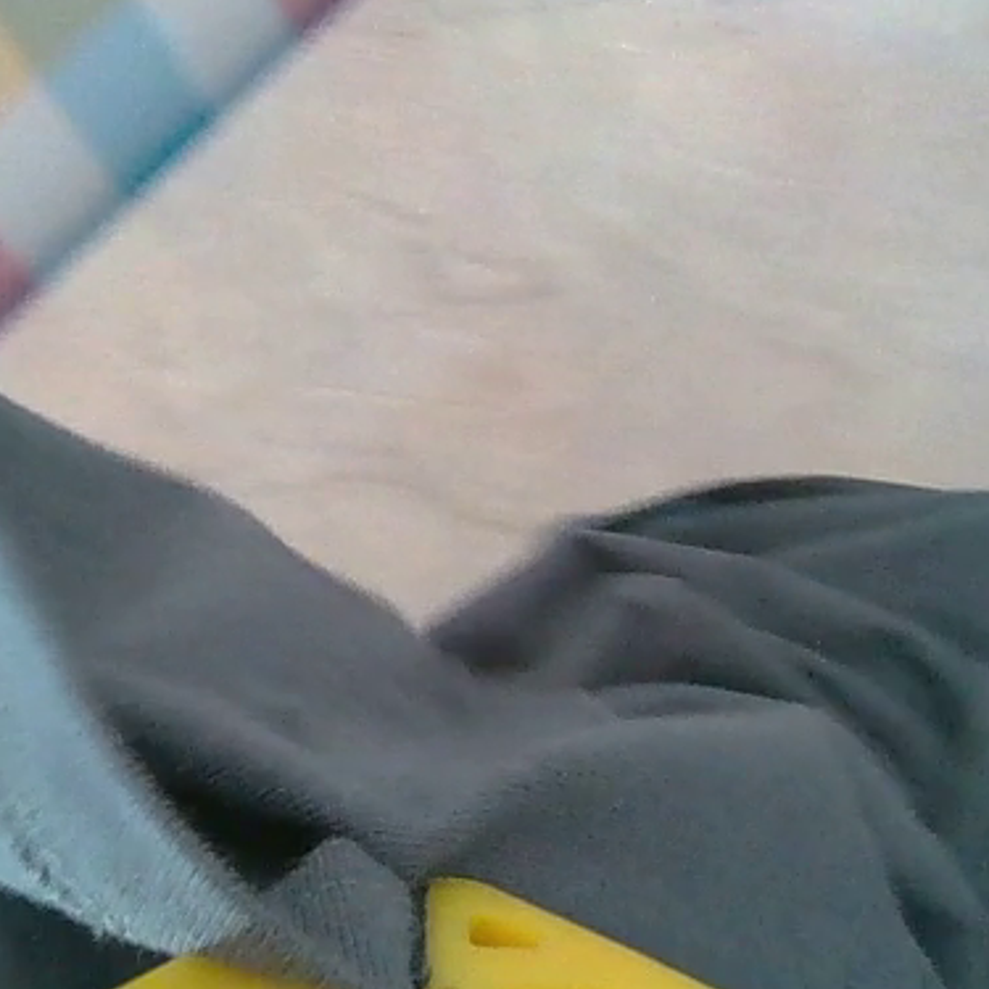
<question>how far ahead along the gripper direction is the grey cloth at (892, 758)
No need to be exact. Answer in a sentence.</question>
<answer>Counting only the direction the gripper points, the grey cloth at (892, 758) is ahead of the jaw tips by 15 centimeters.</answer>
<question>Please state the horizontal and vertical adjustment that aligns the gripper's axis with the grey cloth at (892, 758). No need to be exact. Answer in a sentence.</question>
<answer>The sideways and vertical offset from the gripper's axis to the grey cloth at (892, 758) is 13 centimeters to the right and 10 centimeters down.</answer>
